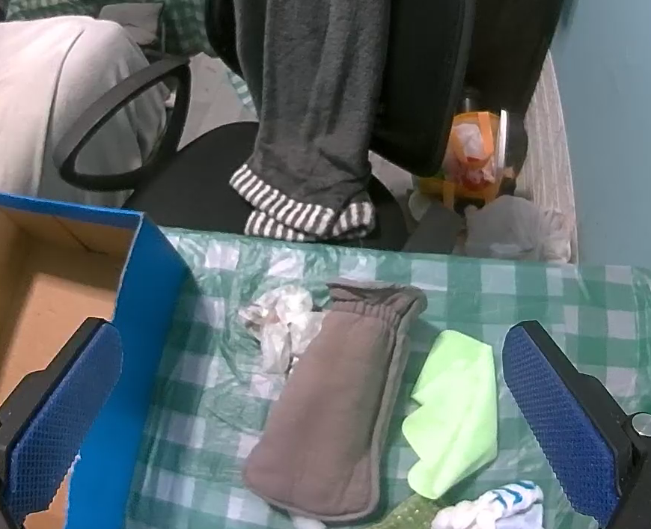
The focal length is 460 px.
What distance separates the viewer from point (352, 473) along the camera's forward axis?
1.130 ft

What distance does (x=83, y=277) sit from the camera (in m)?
0.459

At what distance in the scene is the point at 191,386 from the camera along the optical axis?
0.409 meters

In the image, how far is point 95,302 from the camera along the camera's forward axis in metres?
0.446

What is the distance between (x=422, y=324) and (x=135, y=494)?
1.026ft

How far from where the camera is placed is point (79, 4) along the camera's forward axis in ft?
4.444

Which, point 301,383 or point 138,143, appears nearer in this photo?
point 301,383

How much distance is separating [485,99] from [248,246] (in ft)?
3.049

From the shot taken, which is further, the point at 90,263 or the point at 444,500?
the point at 90,263

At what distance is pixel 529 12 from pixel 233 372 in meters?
0.963

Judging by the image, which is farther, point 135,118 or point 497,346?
point 135,118

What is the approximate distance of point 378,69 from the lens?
557mm

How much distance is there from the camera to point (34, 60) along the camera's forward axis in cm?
100.9

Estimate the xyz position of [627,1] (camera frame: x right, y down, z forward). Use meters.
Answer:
(0.467, -0.375, 0.503)

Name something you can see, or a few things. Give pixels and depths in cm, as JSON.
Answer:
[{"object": "crumpled white rag", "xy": [283, 321], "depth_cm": 39.2}, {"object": "empty blue cardboard box", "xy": [141, 310], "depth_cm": 37.0}, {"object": "lime cloth", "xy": [454, 415], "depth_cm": 37.5}, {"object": "long grey-brown sock", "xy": [339, 415], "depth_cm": 33.6}, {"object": "white-and-blue sock ball", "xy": [493, 516], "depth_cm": 30.5}]

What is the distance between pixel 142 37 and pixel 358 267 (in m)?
1.329

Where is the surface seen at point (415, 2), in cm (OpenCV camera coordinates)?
(10.9, -30.3, 47.1)

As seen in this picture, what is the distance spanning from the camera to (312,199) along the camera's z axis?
71.2cm
